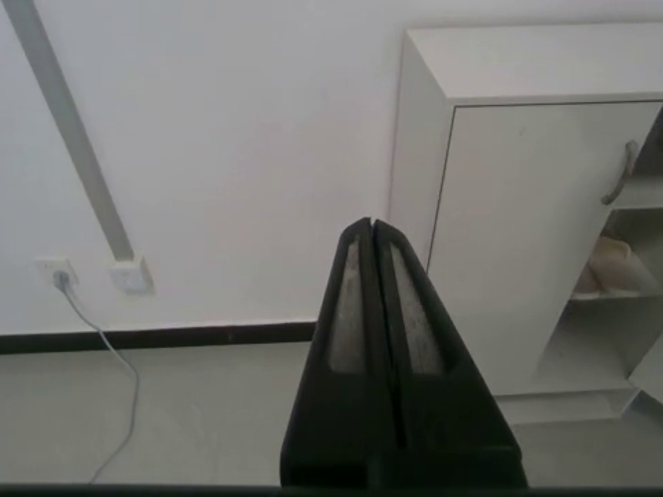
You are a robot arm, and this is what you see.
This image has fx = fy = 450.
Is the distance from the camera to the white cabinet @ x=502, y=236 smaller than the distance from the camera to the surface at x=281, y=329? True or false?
True

